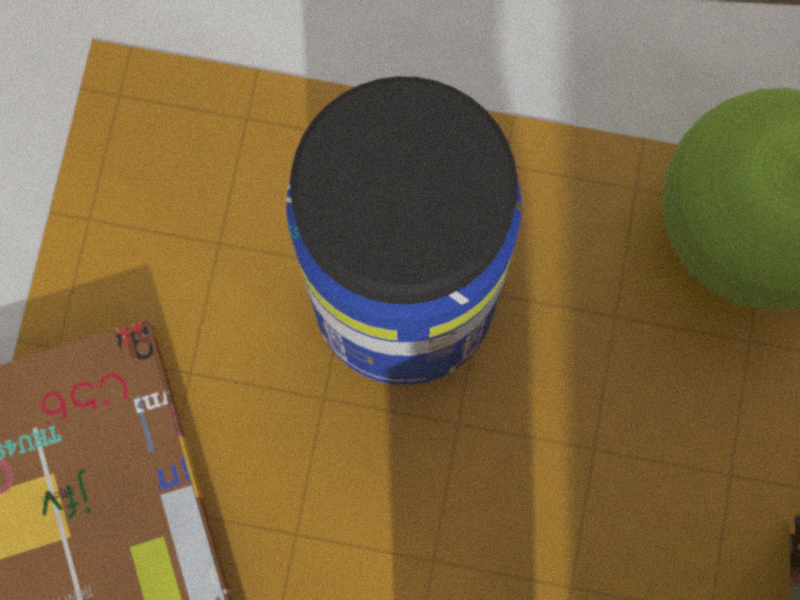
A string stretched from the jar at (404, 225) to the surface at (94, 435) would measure 16.2 centimeters.
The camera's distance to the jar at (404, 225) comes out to 34.1 centimeters.
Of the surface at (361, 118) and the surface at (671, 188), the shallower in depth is the surface at (361, 118).
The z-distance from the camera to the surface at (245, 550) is 45.9 centimeters.
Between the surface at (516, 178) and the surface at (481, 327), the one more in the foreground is the surface at (516, 178).
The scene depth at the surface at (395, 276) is 33.9 centimeters.
